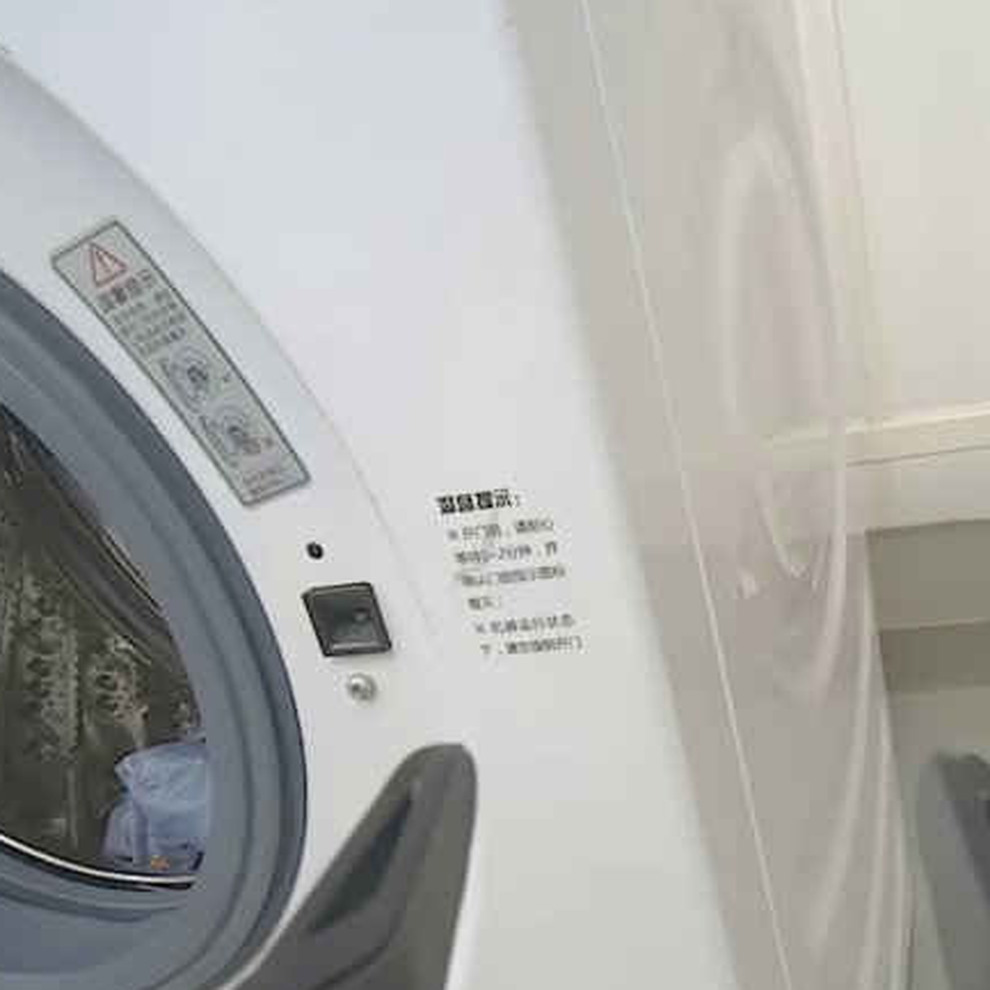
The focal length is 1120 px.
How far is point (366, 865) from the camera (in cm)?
9.1
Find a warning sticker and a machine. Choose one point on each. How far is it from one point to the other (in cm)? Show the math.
Warning sticker: pixel (108, 270), depth ≈ 29.1 cm
Machine: pixel (17, 316), depth ≈ 30.4 cm
Difference across the image ≈ 3.3 cm
Depth difference = 30.4 - 29.1 = 1.3 cm
Distance = sqrt(difference across the image^2 + depth difference^2) = sqrt(3.3^2 + 1.3^2) = 3.5 cm
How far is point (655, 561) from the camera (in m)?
0.290
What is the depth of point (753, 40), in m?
0.424
